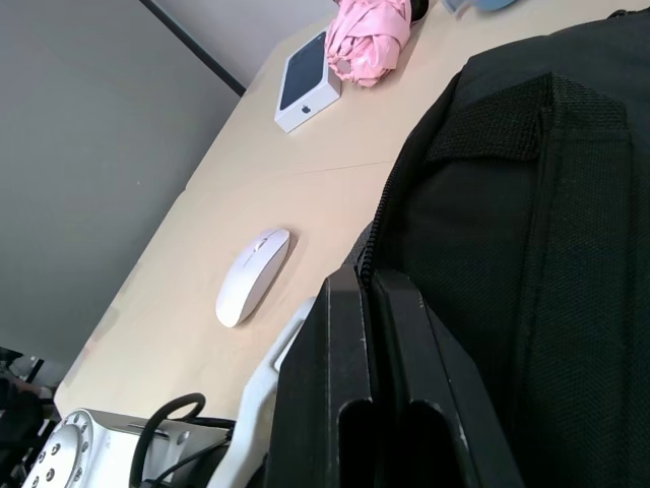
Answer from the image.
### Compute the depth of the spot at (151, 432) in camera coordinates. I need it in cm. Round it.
About 18 cm.

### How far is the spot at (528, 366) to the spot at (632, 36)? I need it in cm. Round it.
Roughly 16 cm.

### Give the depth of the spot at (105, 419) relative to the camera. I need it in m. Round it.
Close to 0.21 m.

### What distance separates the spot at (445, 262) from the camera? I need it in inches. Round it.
It's about 4 in away.

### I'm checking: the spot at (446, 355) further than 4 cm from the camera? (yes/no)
yes

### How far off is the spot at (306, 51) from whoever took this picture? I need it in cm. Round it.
Around 61 cm.

